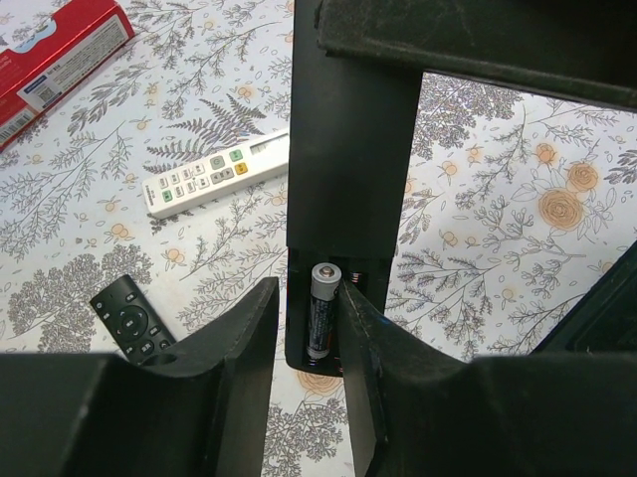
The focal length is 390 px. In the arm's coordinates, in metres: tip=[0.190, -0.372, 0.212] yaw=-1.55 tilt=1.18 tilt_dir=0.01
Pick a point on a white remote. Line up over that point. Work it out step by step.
White remote: at (211, 178)
Spot straight below the gripper: (307, 289)
Error right in the picture ≈ -0.085 m
Error up in the picture ≈ 0.130 m
Picture right, in the arm's axes = (cos(yaw), sin(yaw)) = (cos(-1.55), sin(-1.55)) = (0.021, -1.000)
Picture up, in the arm's axes = (-sin(yaw), cos(yaw)) = (1.000, 0.021)
Move = error right × picture right + error up × picture up = -0.085 × (0.021, -1.000) + 0.130 × (1.000, 0.021) = (0.128, 0.088) m
Goal = tip + move = (0.190, -0.372) + (0.128, 0.088) = (0.318, -0.284) m
Distance to move = √(0.128² + 0.088²) = 0.155 m
Lined up already (within 0.02 m)? 0.155 ≥ 0.02, so no
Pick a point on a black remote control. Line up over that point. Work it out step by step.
Black remote control: at (137, 330)
Spot straight below the gripper: (307, 289)
Error right in the picture ≈ -0.139 m
Error up in the picture ≈ -0.002 m
Picture right, in the arm's axes = (cos(yaw), sin(yaw)) = (cos(-1.55), sin(-1.55)) = (0.021, -1.000)
Picture up, in the arm's axes = (-sin(yaw), cos(yaw)) = (1.000, 0.021)
Move = error right × picture right + error up × picture up = -0.139 × (0.021, -1.000) + (-0.002) × (1.000, 0.021) = (-0.005, 0.139) m
Goal = tip + move = (0.190, -0.372) + (-0.005, 0.139) = (0.185, -0.233) m
Distance to move = √((-0.005)² + 0.139²) = 0.139 m
Lined up already (within 0.02 m)? 0.139 ≥ 0.02, so no
